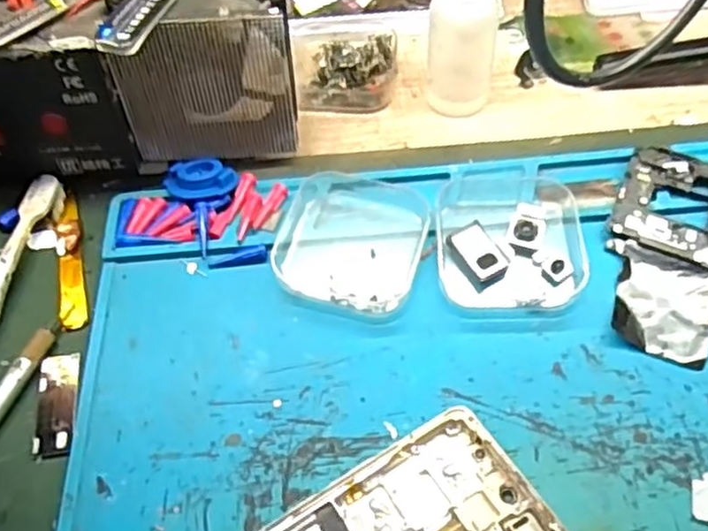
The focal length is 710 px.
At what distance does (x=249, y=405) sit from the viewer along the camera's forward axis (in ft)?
0.94

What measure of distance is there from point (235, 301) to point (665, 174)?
0.21 meters

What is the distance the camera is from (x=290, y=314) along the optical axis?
1.012 feet

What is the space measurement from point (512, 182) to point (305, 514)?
0.18 meters

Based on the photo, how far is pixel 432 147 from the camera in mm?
372

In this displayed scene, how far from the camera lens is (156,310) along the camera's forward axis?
313mm

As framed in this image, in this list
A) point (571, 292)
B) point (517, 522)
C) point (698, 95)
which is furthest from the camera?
point (698, 95)

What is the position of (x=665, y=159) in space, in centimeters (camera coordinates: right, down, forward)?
(15.0, -5.1, 34.2)

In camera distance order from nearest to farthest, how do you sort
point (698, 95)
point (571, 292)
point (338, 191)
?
1. point (571, 292)
2. point (338, 191)
3. point (698, 95)

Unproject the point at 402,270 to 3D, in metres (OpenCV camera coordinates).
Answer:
(0.022, 0.002, 0.317)

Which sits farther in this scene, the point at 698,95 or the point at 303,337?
the point at 698,95

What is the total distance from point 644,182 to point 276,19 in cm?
18.6

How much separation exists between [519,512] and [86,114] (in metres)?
0.25

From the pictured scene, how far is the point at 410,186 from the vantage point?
34.3cm

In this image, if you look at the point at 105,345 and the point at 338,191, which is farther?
the point at 338,191

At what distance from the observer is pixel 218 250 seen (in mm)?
328

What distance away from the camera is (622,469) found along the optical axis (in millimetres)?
264

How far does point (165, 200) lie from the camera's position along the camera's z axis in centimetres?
34.5

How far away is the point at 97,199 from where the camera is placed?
0.36 m

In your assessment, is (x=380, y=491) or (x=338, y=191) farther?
(x=338, y=191)

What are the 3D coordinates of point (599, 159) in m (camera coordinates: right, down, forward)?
(0.121, -0.052, 0.351)

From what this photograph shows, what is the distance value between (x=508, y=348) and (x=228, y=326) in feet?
0.39

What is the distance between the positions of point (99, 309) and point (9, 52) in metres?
0.11
